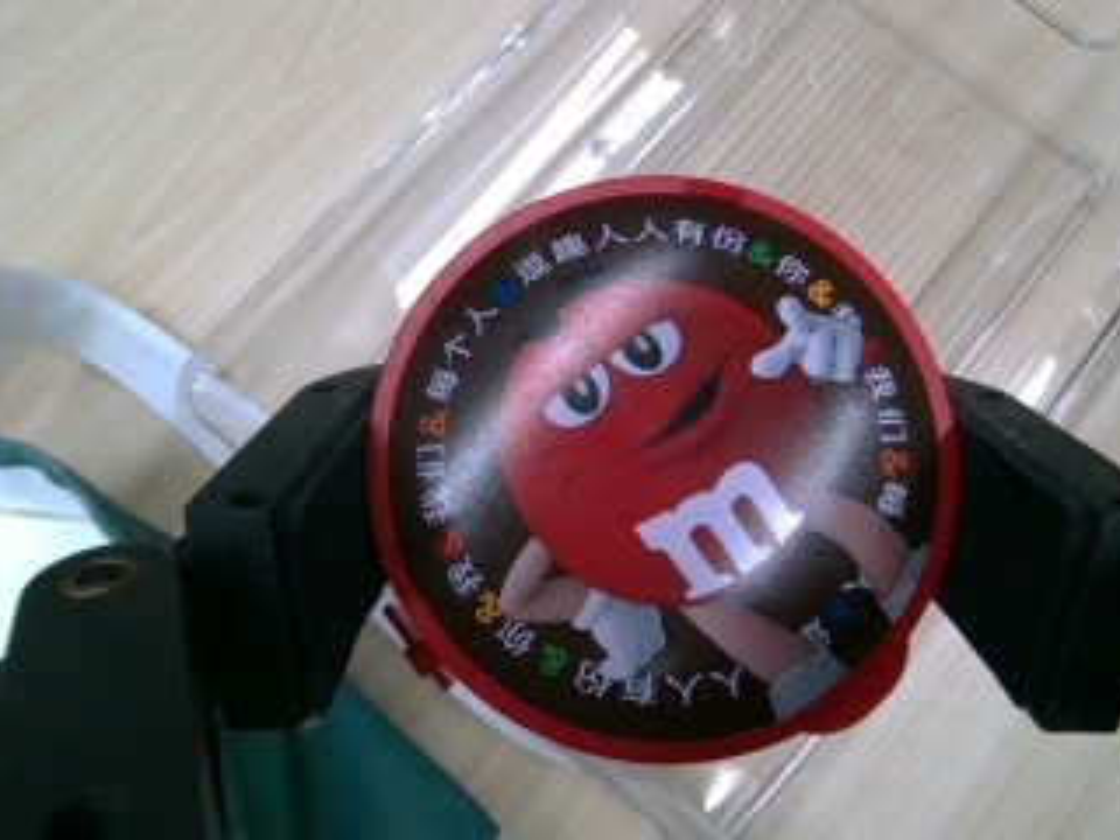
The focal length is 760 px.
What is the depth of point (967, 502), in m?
0.088
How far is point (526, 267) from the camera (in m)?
0.087
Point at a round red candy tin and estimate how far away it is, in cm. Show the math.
Location: (663, 474)
Endpoints: (374, 437), (955, 502)
Size in pixels = √((955 - 374)² + (502 - 437)²) = 585 px
Physical size ≈ 6.6 cm
Depth = focal length · physical size / size in pixels = 760 · 6.6 / 585 = 8.6 cm
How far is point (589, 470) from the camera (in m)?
0.085
